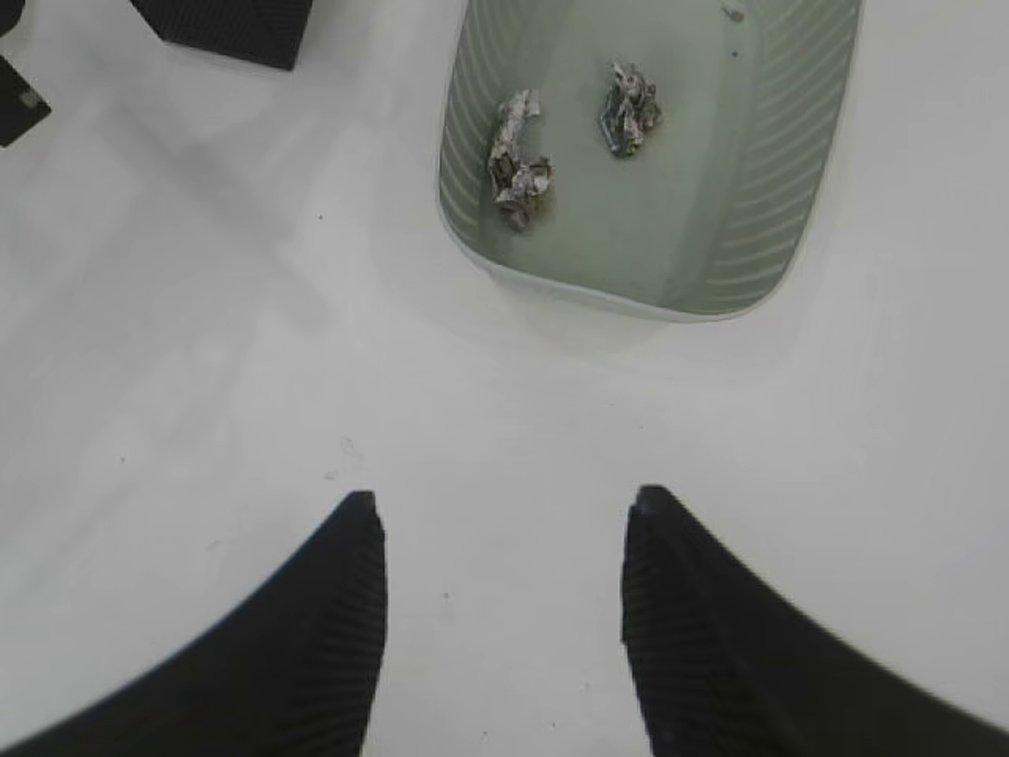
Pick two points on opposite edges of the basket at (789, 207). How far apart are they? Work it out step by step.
Physical span: about 15.7 cm
Opposite edges: (440, 157), (826, 157)
Span in pixels = 826 - 440 = 386 px
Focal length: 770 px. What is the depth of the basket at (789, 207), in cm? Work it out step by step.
Distance from the camera = focal length * physical span / span in pixels = 770 * 15.7 / 386 = 31.3 cm
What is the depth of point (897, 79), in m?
0.410
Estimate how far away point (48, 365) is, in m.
0.392
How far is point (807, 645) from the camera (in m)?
0.076
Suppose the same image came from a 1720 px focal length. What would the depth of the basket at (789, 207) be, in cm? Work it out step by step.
Distance from the camera = focal length * physical span / span in pixels = 1720 * 15.7 / 386 = 70.0 cm
